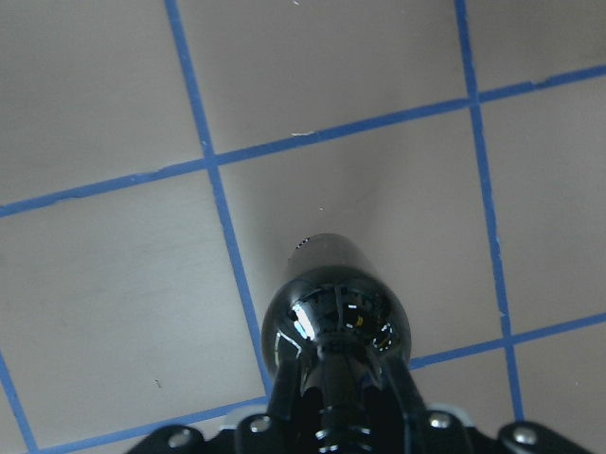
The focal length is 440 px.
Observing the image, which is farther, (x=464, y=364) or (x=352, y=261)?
(x=464, y=364)

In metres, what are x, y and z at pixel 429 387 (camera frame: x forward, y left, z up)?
(0.440, -0.123, -0.162)

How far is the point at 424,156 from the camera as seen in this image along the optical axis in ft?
1.310

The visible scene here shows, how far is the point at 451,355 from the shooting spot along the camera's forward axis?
1.428 ft

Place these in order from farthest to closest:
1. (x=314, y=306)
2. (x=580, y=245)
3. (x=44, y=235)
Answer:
(x=580, y=245)
(x=44, y=235)
(x=314, y=306)

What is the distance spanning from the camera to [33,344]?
0.411m

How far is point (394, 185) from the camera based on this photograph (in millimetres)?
403

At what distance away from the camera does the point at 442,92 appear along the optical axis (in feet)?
1.280

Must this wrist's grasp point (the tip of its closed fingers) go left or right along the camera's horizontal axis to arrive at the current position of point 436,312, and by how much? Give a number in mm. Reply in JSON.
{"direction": "right", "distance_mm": 115}

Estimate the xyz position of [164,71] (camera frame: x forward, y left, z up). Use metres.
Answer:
(0.375, 0.122, 0.133)

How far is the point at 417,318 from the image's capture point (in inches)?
16.79

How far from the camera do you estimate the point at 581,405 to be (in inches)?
17.83

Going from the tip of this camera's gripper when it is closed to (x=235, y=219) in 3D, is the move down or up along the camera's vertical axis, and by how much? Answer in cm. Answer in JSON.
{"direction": "up", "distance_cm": 6.4}

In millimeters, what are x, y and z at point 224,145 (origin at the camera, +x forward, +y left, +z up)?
(388, 73, 72)

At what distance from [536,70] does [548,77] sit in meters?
0.013

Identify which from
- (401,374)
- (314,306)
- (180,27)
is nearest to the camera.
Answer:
(401,374)

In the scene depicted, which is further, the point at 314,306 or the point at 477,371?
the point at 477,371

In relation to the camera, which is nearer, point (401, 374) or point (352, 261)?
point (401, 374)

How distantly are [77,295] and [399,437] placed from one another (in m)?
0.370

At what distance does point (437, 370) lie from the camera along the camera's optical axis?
1.435 ft

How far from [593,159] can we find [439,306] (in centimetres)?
19.8

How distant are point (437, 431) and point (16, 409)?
0.461 m

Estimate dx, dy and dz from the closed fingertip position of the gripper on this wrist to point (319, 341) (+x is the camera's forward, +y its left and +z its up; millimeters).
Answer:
(30, 6, 8)

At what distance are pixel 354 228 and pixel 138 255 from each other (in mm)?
200

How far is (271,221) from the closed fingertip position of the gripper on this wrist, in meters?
0.254

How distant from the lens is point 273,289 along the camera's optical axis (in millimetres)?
414

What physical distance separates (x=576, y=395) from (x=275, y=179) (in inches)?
14.98
